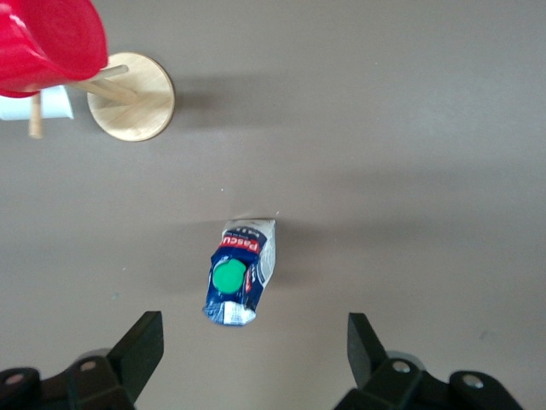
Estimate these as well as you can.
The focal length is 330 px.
Prompt: Estimate how much forward motion is left before the fingertips come level with the green cap. (in centimeters) Reply in plain English.
Response: Approx. 17.5 cm.

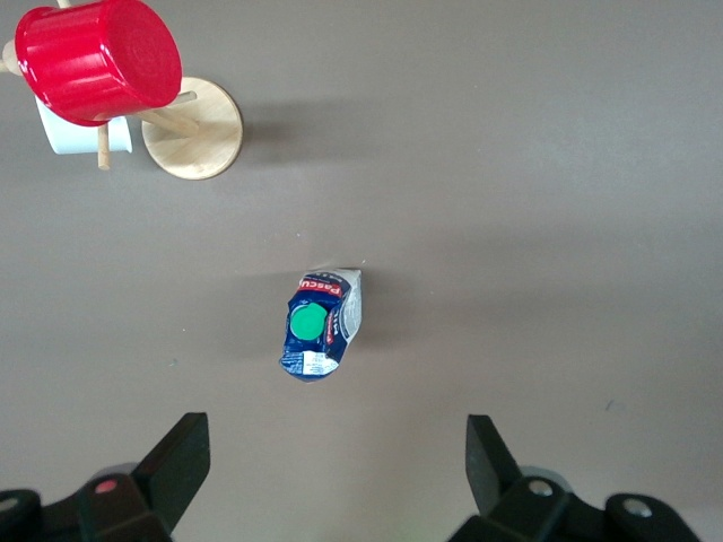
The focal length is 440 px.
Prompt: Estimate how much forward motion is left before the fingertips come level with the green cap. (in centimeters) Reply in plain English.
Response: Approx. 24.7 cm.

